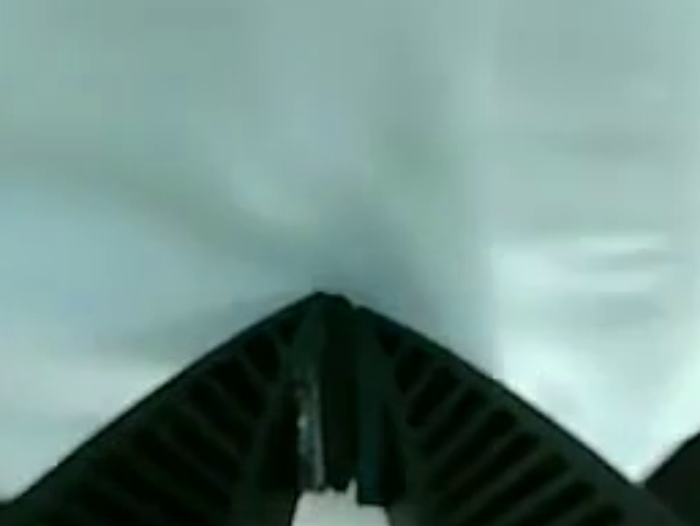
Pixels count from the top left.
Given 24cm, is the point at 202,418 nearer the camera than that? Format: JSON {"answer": true}
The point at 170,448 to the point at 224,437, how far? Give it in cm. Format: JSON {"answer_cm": 0.5}
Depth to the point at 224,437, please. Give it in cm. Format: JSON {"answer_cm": 11.9}
